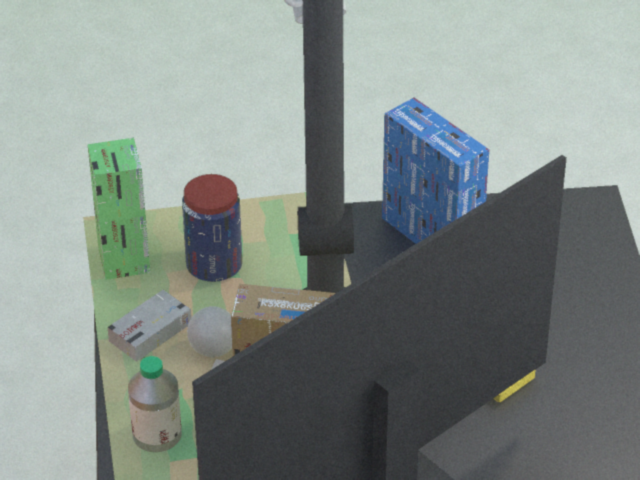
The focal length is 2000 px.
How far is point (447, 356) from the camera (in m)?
2.492
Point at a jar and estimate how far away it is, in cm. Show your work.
Pixel: (212, 227)
Edge pixels: (209, 174), (214, 281)
Span in pixels = sqrt((214 - 209)^2 + (281 - 174)^2) = 107 px
Real span: about 16.0 cm
Depth = focal length * real span / span in pixels = 2000 * 16.0 / 107 = 299.1 cm
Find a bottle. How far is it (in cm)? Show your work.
Pixel: (154, 407)
Edge pixels: (130, 406), (179, 402)
Span in pixels = sqrt((179 - 130)^2 + (406 - 402)^2) = 49 px
Real span: about 6.5 cm
Depth = focal length * real span / span in pixels = 2000 * 6.5 / 49 = 265.3 cm
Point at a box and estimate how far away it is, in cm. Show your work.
Pixel: (149, 325)
Edge pixels: (117, 347), (182, 303)
Span in pixels = sqrt((182 - 117)^2 + (347 - 303)^2) = 78 px
Real span: about 11.4 cm
Depth = focal length * real span / span in pixels = 2000 * 11.4 / 78 = 292.3 cm
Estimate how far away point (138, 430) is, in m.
2.672
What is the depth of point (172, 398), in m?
2.639
